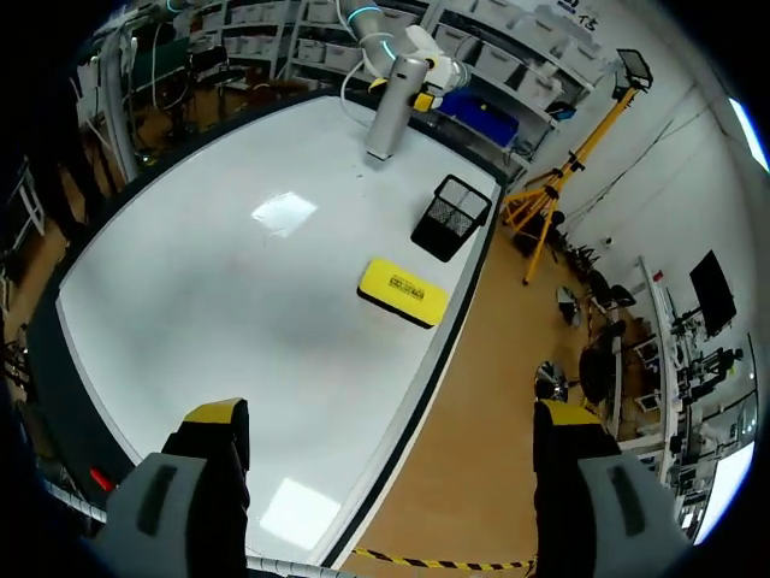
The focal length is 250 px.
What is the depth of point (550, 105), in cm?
110.9
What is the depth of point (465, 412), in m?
1.105
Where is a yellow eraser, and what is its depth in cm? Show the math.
Pixel: (391, 288)
Opposite edges: (364, 273), (443, 313)
Size in pixels = √((443 − 364)² + (313 − 273)²) = 89 px
Real size ≈ 11.1 cm
Depth = focal length × real size ÷ size in pixels = 250 × 11.1 ÷ 89 = 31.2 cm
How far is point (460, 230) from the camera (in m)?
0.336
